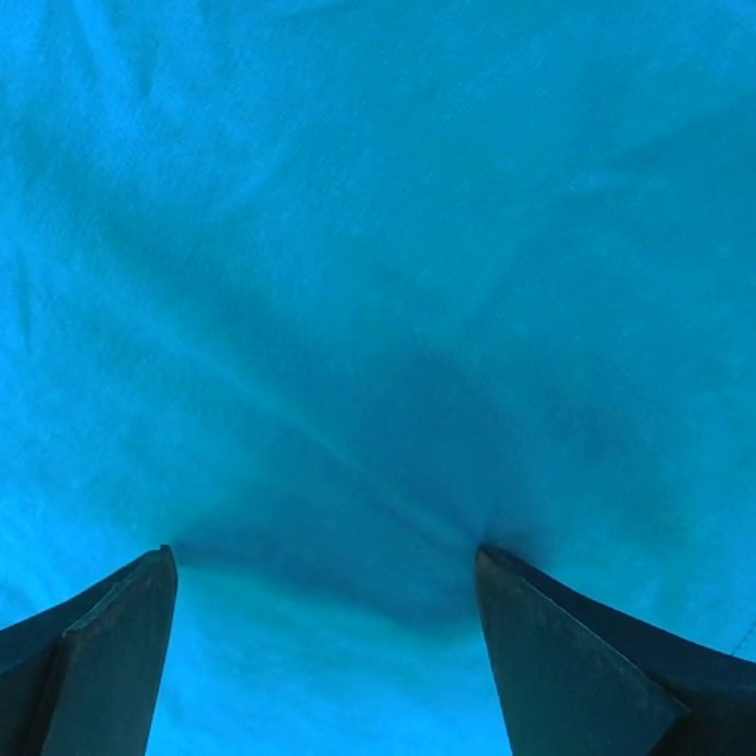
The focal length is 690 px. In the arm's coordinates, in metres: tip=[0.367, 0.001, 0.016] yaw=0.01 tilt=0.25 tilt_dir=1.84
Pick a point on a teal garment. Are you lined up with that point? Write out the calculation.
Teal garment: pixel (322, 290)
Where the gripper would land: (327, 533)
Offset right in the image ≈ 0.000 m
Offset up in the image ≈ 0.057 m
Image right, in the arm's axes = (cos(yaw), sin(yaw)) = (cos(0.01), sin(0.01)) = (1.000, 0.010)
Image up, in the arm's axes = (-sin(yaw), cos(yaw)) = (-0.010, 1.000)
Move = offset right × image right + offset up × image up = 0.000 × (1.000, 0.010) + 0.057 × (-0.010, 1.000) = (-0.001, 0.057) m
Goal = tip + move = (0.367, 0.001) + (-0.001, 0.057) = (0.366, 0.058) m
Distance to move = √((-0.001)² + 0.057²) = 0.057 m
Lined up (within 0.02 m)? 0.057 ≥ 0.02, so no
